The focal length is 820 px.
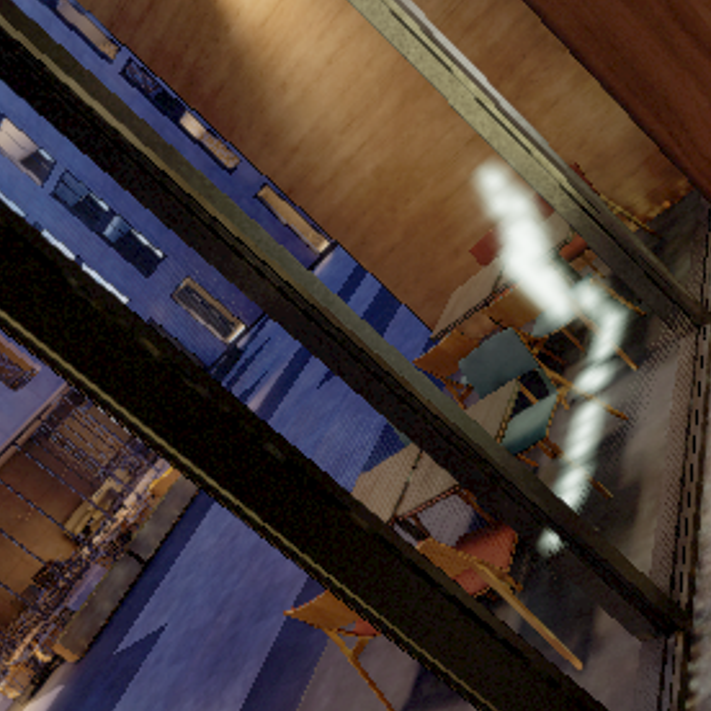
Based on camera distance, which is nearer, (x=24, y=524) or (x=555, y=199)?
(x=555, y=199)

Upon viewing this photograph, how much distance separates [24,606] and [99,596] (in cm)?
760

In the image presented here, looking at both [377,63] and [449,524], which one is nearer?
[449,524]

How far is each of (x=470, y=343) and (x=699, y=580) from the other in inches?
93.6

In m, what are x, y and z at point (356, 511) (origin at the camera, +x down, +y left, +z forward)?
(0.44, -0.01, 2.35)

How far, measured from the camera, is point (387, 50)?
6.32m

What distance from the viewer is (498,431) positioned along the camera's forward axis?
12.2 feet

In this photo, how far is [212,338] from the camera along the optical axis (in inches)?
1571

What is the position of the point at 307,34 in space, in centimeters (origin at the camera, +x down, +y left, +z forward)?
(-250, 35, 649)

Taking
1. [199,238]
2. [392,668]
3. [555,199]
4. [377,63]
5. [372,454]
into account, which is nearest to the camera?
[199,238]

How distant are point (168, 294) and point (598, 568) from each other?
37637 mm

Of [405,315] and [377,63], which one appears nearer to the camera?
[377,63]

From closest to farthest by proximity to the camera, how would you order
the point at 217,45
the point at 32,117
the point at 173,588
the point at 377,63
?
the point at 377,63 → the point at 217,45 → the point at 173,588 → the point at 32,117

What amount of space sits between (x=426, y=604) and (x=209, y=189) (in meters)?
1.42

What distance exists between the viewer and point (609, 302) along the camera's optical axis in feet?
19.2

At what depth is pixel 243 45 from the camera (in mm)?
6760

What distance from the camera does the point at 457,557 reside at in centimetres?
334

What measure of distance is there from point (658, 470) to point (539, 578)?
0.80 meters

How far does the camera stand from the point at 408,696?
4276 millimetres

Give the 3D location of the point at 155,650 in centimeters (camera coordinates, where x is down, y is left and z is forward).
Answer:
(383, 255, 1082)

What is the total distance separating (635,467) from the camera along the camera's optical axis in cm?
408

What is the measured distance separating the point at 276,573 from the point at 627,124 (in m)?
5.83

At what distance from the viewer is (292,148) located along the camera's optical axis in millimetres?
7180
